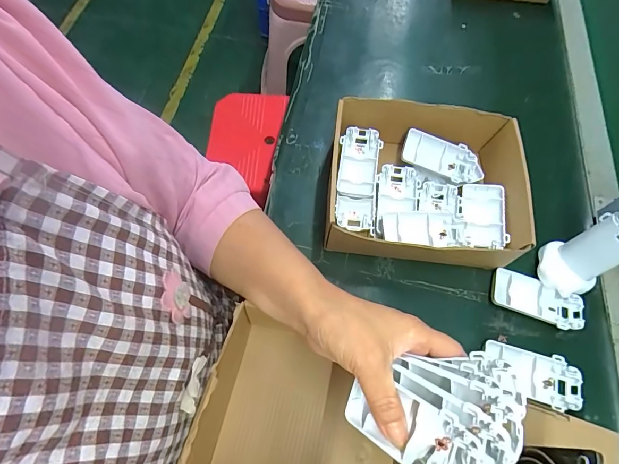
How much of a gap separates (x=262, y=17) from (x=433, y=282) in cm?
166.1

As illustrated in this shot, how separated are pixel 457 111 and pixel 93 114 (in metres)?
0.393

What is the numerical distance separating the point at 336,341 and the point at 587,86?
22.87 inches

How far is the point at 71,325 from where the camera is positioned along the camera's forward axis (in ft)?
0.696

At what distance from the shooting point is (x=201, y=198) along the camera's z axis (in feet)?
1.189

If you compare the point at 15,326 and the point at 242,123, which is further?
the point at 242,123

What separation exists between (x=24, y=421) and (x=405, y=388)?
219 millimetres

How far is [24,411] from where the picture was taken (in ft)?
0.599

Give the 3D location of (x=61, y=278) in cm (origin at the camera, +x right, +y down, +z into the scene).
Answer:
(-13.4, 2.5, 20.5)

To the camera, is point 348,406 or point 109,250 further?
point 348,406

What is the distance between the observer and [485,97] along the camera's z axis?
577 mm

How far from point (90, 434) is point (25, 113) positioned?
186 millimetres

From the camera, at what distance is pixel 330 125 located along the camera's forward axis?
0.515 m

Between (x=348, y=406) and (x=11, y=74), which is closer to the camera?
(x=11, y=74)

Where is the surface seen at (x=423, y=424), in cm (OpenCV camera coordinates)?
(7.6, 12.8, 25.1)

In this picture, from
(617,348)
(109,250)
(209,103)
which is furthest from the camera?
(209,103)

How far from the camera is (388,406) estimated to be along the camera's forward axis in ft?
0.845

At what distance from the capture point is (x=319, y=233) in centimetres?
45.3

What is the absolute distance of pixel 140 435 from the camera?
250 mm

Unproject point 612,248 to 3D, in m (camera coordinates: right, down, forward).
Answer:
(0.302, 0.016, 0.377)

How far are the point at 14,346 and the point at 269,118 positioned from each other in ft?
2.514

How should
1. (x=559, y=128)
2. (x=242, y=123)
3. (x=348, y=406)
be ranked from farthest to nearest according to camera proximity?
(x=242, y=123) > (x=559, y=128) > (x=348, y=406)

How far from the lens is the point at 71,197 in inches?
8.32
